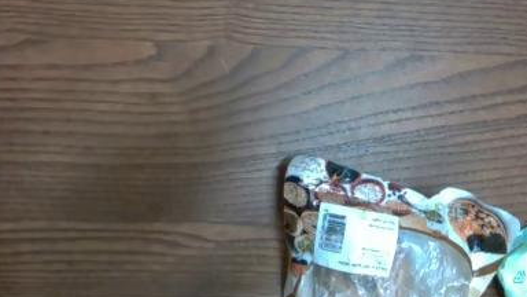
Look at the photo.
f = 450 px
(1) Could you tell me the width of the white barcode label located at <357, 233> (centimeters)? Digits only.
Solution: 4.8
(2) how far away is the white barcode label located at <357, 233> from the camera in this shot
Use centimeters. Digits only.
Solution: 27.0
